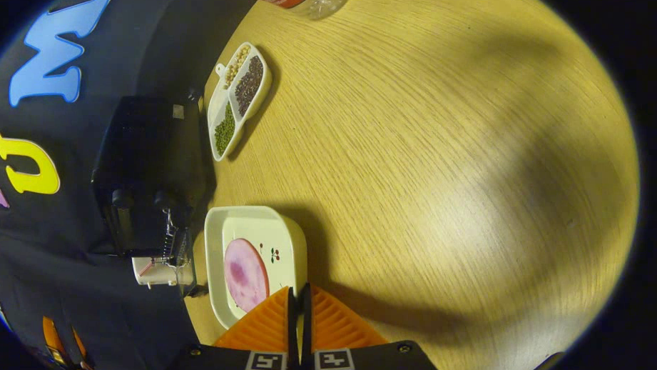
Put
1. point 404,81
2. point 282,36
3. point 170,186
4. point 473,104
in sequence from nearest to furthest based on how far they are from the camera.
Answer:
point 473,104 < point 404,81 < point 282,36 < point 170,186

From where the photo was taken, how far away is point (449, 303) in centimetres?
8.8

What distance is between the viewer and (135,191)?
0.750ft

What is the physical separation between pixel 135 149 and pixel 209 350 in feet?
1.09

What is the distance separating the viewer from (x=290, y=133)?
0.19 meters

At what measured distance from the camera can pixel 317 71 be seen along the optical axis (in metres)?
0.17

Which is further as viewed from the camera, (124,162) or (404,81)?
(124,162)

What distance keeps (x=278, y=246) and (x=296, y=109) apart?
0.418 ft

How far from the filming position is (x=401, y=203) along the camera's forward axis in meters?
0.12

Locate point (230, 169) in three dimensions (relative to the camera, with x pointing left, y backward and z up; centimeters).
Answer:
(12.7, -27.6, 2.4)

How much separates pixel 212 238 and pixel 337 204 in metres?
0.17

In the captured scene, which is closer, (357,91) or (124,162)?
(357,91)

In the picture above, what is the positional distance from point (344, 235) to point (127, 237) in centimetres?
44.4

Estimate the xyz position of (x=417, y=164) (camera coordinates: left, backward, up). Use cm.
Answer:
(-4.6, -11.1, 1.2)

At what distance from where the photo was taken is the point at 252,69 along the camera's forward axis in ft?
0.73

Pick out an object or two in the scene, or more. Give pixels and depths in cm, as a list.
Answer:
- white square plate [254, 264]: 18.5 cm
- oven [145, 176]: 23.8 cm

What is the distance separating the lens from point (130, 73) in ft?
0.94

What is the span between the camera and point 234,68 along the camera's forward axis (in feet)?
0.84
